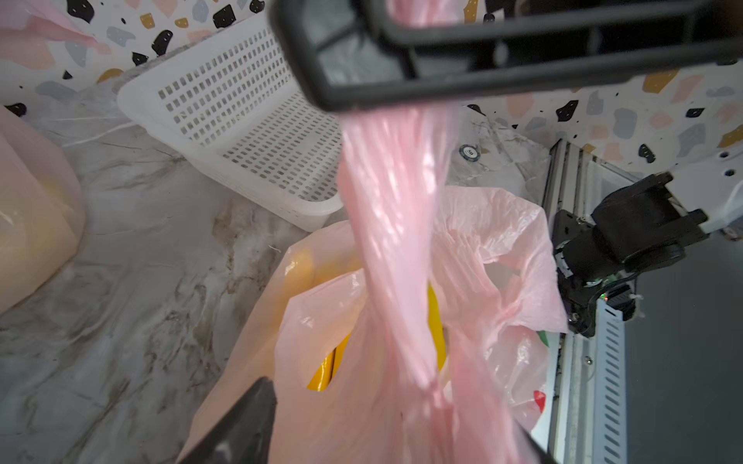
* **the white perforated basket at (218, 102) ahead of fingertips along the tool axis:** 34.2 centimeters
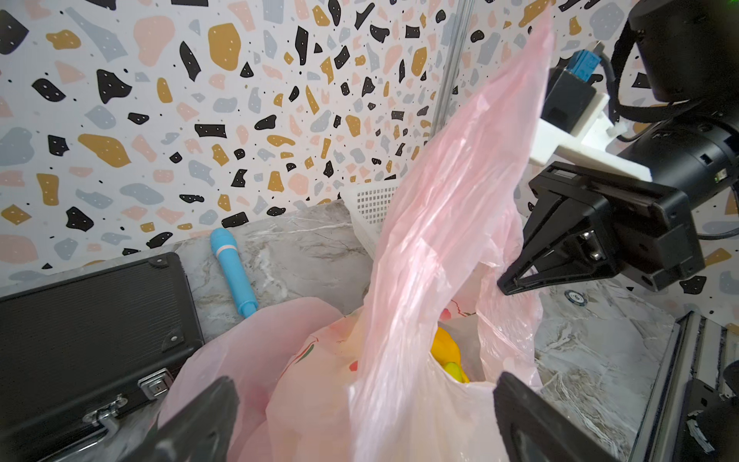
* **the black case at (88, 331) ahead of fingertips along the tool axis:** 17.1 centimeters
